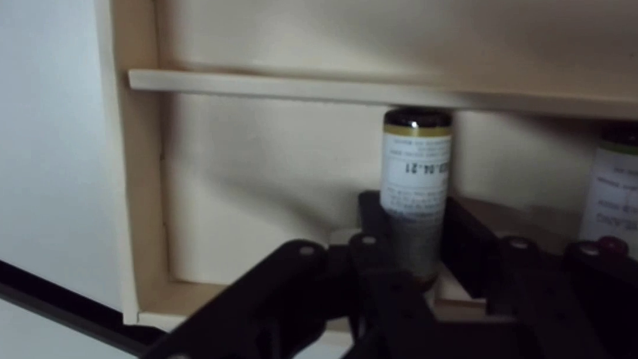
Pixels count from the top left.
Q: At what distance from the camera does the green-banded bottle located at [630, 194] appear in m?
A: 0.143m
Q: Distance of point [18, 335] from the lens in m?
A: 0.206m
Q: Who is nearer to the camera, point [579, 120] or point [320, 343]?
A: point [579, 120]
